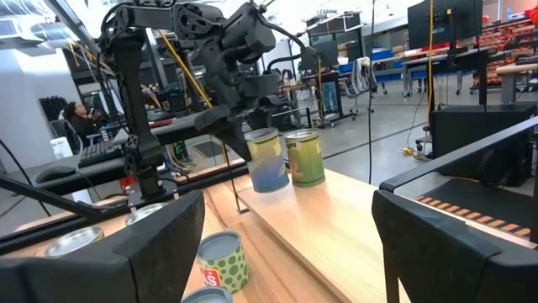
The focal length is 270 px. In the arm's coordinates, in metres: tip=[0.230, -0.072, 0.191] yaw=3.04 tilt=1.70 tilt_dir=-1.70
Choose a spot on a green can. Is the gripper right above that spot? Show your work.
Green can: pixel (303, 157)
Going straight down, the gripper lands: below the picture
Gap right in the picture ≈ 0.043 m
Gap up in the picture ≈ 0.390 m
Picture right, in the arm's axes = (cos(yaw), sin(yaw)) = (cos(3.04), sin(3.04)) = (-0.995, 0.101)
Picture up, in the arm's axes = (-sin(yaw), cos(yaw)) = (-0.101, -0.995)
Move = gap right * picture right + gap up * picture up = 0.043 * (-0.995, 0.101) + 0.390 * (-0.101, -0.995) = (-0.082, -0.384) m
New position = tip + move = (0.230, -0.072) + (-0.082, -0.384) = (0.148, -0.456) m
Length of the move = sqrt((-0.082)^2 + (-0.384)^2) = 0.393 m
Lined up (within 0.02 m)? 0.393 >= 0.02, so no
